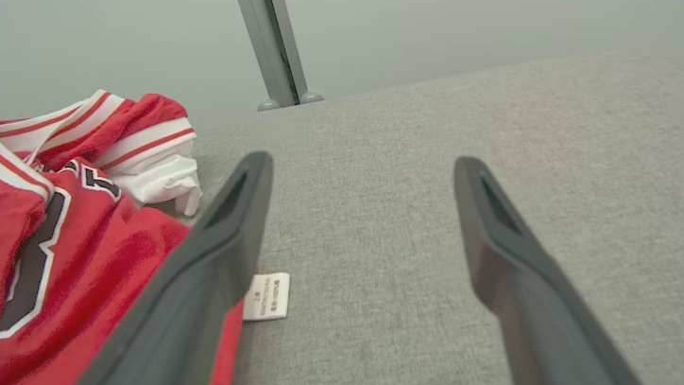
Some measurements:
1. whether the surface at (121, 301) is farther from the viewer than the surface at (535, 4)
no
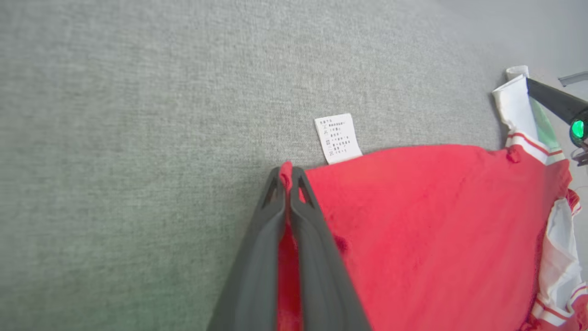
2. whether the surface at (77, 253) is farther from the viewer than the surface at (284, 66)
no
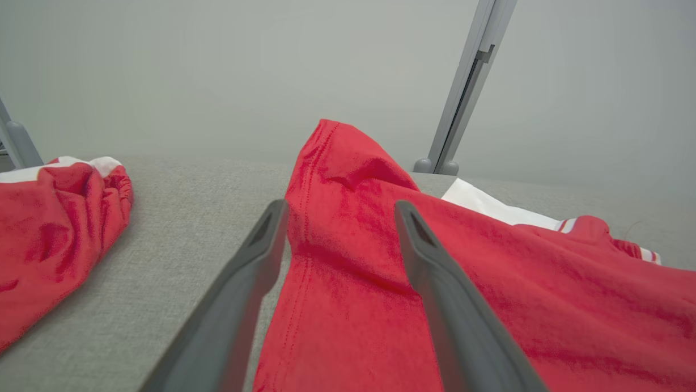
3. whether the surface at (429, 42) is farther from the viewer than the surface at (646, 360)
yes
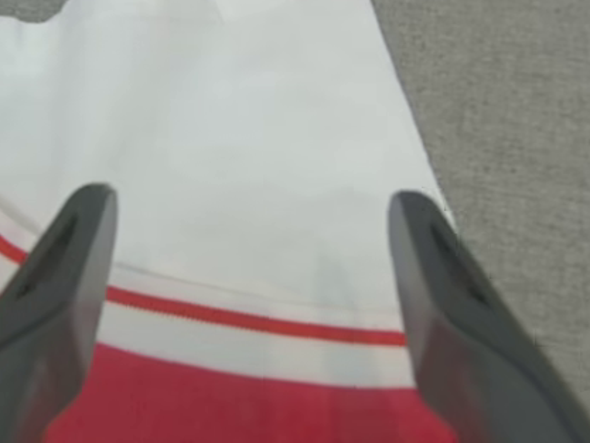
4. whether the surface at (425, 20) is farther from the viewer than the surface at (481, 326)
yes
